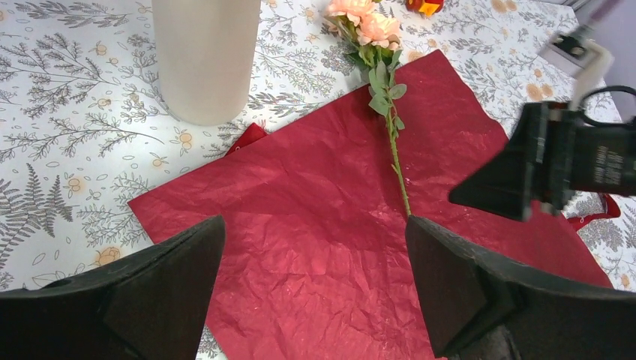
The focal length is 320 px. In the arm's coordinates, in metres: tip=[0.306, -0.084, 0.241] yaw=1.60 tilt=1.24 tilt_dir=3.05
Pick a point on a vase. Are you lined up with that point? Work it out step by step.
Vase: at (206, 60)
Where the gripper would land if lowered straight down: (251, 266)
Offset right in the picture ≈ -0.064 m
Offset up in the picture ≈ 0.158 m
Picture right, in the arm's axes = (cos(yaw), sin(yaw)) = (cos(1.60), sin(1.60)) = (-0.029, 1.000)
Picture up, in the arm's axes = (-sin(yaw), cos(yaw)) = (-1.000, -0.029)
Move = offset right × picture right + offset up × picture up = -0.064 × (-0.029, 1.000) + 0.158 × (-1.000, -0.029) = (-0.156, -0.069) m
Goal = tip + move = (0.306, -0.084) + (-0.156, -0.069) = (0.150, -0.153) m
Distance to move = √((-0.156)² + (-0.069)²) = 0.171 m
Lined up (within 0.02 m)? 0.171 ≥ 0.02, so no
